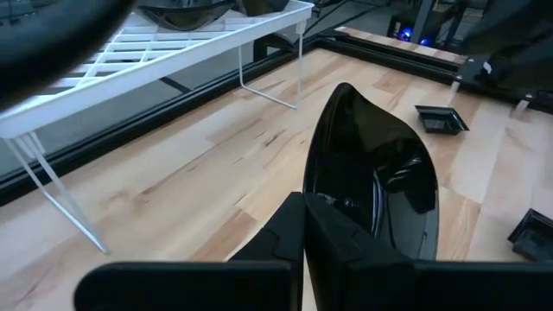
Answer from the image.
closer to viewer point (229,118) vs point (172,172)	point (172,172)
distance camera to point (449,26)	233.6 cm
point (261,120) observed depth	43.3 cm
shallower of point (197,18) and point (447,19)	point (197,18)
depth to point (45,224)	28.3 cm
Euclidean distance point (172,172) to point (45,224)	13.4 cm
